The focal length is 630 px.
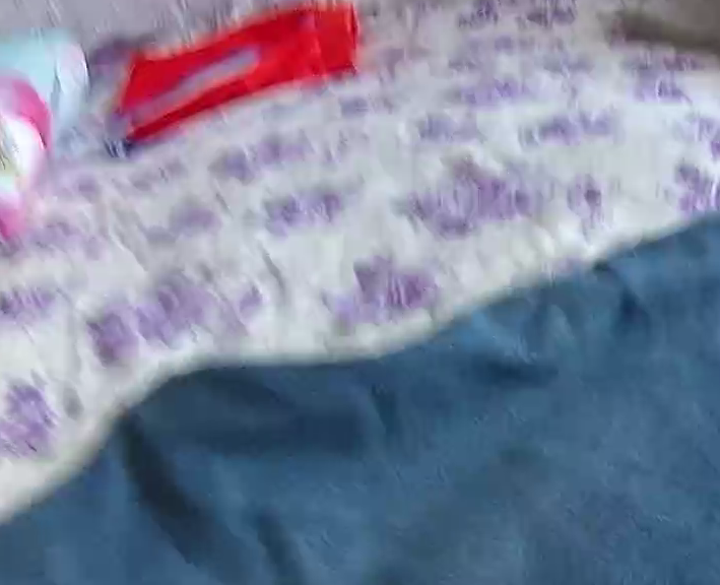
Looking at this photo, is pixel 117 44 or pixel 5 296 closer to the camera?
pixel 5 296

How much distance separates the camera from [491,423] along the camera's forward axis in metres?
0.159

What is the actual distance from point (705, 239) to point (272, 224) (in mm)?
205

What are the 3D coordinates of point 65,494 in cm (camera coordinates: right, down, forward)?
(-8.6, 5.2, 15.8)

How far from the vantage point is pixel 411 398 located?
161 millimetres

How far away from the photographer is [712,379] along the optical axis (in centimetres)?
15.3

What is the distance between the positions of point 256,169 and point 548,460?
292 mm

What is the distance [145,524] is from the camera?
14.9cm

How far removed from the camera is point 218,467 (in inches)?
6.04

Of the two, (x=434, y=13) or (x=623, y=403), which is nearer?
(x=623, y=403)

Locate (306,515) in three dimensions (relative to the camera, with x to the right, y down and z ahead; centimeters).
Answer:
(-1.4, 5.5, 14.8)

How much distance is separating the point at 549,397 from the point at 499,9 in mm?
554

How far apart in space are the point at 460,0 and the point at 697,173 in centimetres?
43.5

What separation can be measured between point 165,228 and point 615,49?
1.280ft

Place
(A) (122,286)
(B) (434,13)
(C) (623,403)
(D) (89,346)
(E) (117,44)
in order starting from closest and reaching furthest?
(C) (623,403), (D) (89,346), (A) (122,286), (B) (434,13), (E) (117,44)

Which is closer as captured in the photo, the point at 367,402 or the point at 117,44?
the point at 367,402

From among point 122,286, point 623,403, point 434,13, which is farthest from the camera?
point 434,13

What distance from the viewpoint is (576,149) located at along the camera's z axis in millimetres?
313

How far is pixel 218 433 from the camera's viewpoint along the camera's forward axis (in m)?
0.157

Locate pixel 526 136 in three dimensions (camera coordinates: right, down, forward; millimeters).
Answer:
(90, -91, 339)

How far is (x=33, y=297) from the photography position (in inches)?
12.12

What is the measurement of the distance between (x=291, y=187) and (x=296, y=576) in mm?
250

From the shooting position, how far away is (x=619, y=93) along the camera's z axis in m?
0.383
